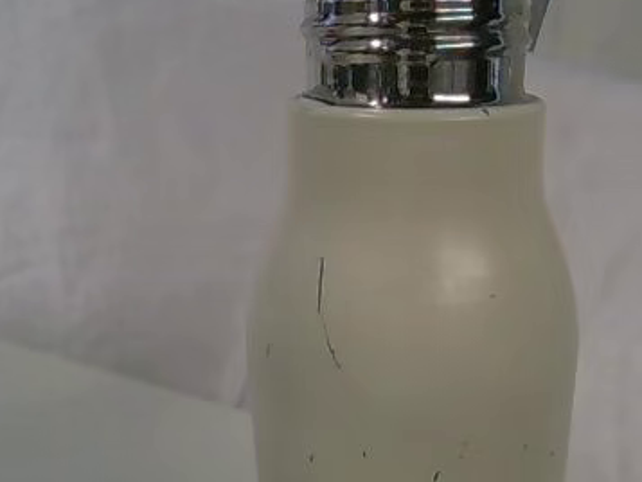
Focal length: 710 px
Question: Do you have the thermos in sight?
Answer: Yes.

